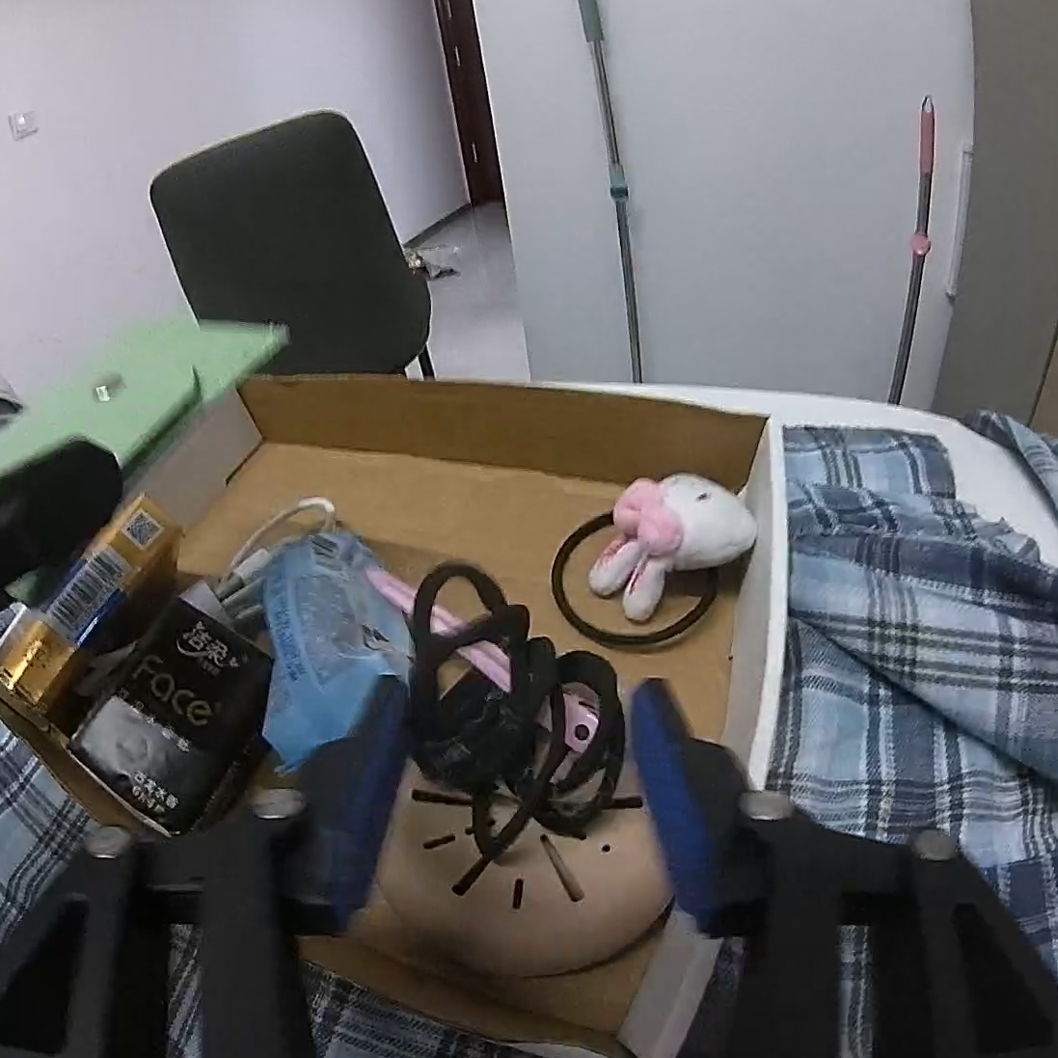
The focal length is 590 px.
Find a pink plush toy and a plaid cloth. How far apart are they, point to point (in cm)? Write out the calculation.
Pink plush toy: at (686, 519), depth ~ 16.8 cm
Plaid cloth: at (980, 693), depth ~ 12.7 cm
Offset in the image plane ~ 9.8 cm
Depth offset = 16.8 - 12.7 = 4.1 cm
Distance = sqrt(offset in the image plane**2 + depth offset**2) = sqrt(9.8**2 + 4.1**2) = 10.6 cm
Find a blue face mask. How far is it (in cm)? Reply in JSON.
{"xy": [337, 637], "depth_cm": 14.3}
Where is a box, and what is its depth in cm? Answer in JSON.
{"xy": [487, 475], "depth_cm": 23.5}
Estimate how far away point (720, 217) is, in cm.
99.3
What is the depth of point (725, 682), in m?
0.160
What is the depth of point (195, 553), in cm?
23.2
